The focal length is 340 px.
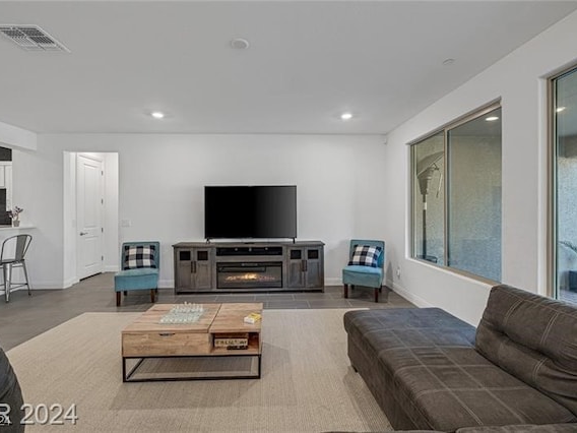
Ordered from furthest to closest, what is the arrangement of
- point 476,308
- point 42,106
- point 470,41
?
point 42,106 → point 476,308 → point 470,41

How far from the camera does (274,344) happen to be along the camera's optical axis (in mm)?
3380

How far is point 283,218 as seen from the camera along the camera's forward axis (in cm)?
574

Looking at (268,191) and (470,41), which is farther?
(268,191)

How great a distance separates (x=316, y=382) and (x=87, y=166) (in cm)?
636

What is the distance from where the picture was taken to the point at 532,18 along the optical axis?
243cm

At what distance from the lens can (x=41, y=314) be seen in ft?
14.2

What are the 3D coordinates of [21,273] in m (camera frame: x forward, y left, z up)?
(5.66, 4.54, -0.98)

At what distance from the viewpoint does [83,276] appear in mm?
6544

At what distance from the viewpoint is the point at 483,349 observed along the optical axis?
207 centimetres

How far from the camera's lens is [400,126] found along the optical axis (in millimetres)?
5424

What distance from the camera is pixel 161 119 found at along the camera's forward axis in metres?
4.90

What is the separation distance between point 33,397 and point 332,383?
7.21 feet

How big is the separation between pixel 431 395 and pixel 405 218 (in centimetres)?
398

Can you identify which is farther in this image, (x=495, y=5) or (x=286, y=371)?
(x=286, y=371)

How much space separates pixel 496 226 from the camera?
3369 mm

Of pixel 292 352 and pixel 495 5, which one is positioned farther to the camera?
pixel 292 352

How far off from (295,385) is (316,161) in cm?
416

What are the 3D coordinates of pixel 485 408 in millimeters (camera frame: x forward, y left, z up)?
(1492, -851, -830)

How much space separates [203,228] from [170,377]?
135 inches

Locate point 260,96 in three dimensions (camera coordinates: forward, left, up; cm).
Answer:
(394, 33, 140)

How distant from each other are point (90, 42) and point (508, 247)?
12.7 feet

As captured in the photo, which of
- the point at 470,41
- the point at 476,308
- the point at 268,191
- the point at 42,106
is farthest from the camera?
the point at 268,191
